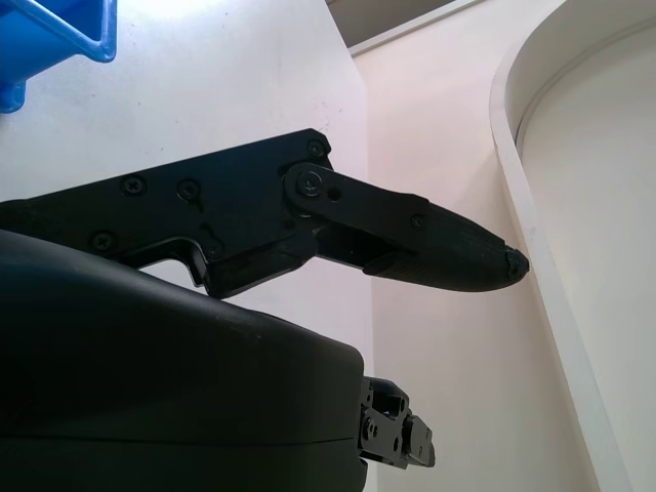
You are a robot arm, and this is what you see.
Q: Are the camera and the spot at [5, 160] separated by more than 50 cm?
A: no
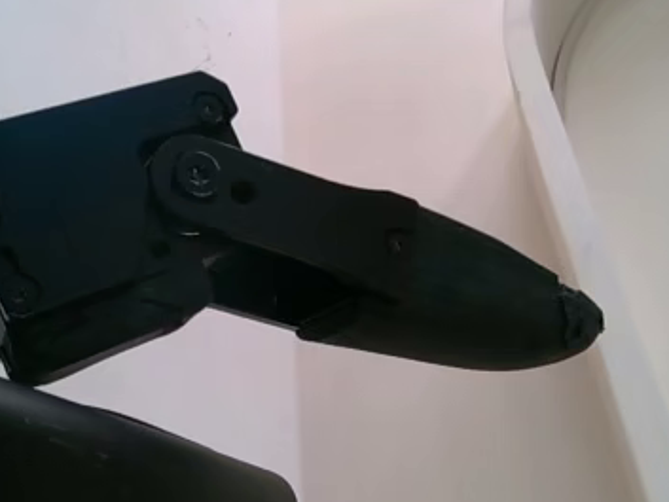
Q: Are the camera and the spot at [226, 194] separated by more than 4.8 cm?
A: yes
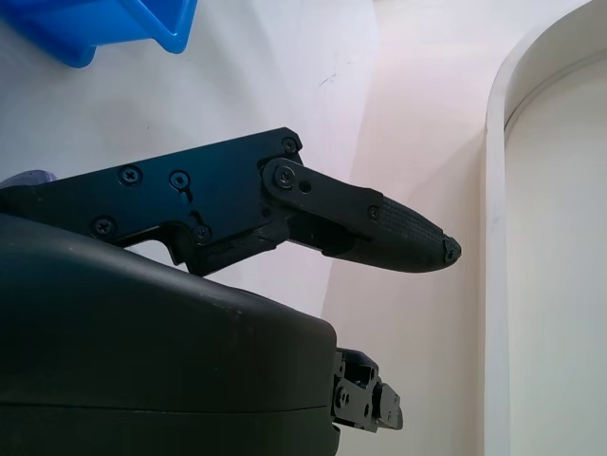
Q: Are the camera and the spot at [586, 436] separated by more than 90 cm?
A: no
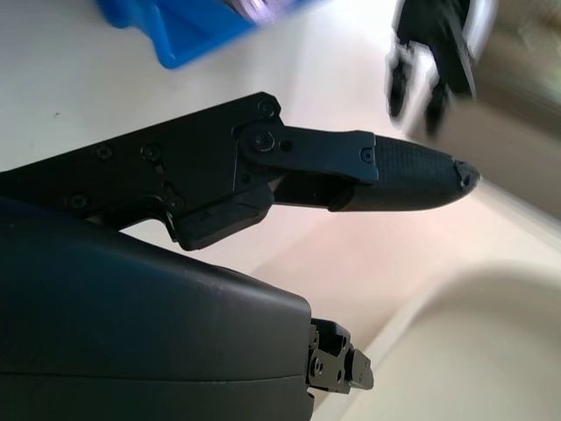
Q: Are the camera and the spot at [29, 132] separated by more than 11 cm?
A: yes
